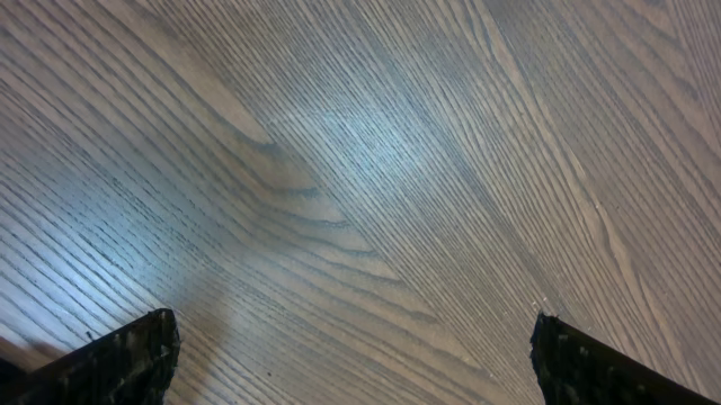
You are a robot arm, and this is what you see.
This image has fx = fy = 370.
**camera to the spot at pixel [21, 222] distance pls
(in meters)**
0.201 meters

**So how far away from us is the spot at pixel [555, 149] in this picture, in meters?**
0.275 meters

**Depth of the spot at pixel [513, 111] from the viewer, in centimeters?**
26.0 centimeters

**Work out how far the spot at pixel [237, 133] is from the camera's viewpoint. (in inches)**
8.6 inches

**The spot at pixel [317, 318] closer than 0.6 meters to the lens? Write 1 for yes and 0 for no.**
1

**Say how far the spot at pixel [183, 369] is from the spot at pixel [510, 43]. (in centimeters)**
31.3 centimeters

